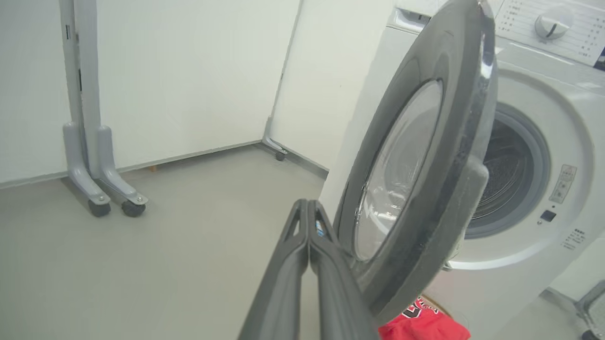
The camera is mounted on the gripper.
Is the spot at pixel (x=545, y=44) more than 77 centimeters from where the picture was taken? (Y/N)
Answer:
N
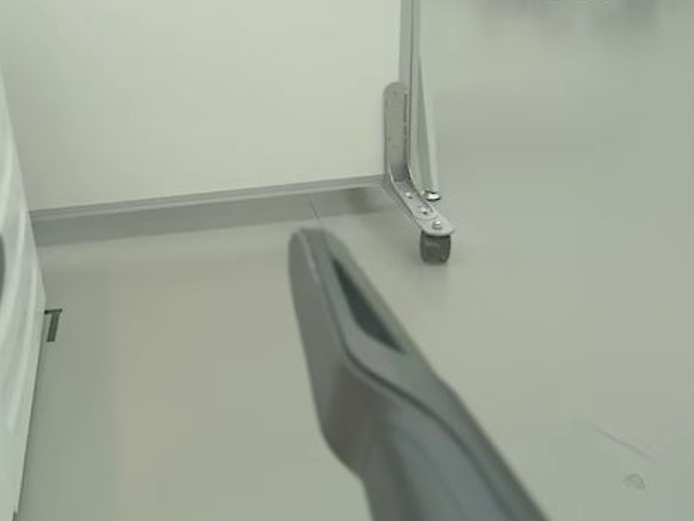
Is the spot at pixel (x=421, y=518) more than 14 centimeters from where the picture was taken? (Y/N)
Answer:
N
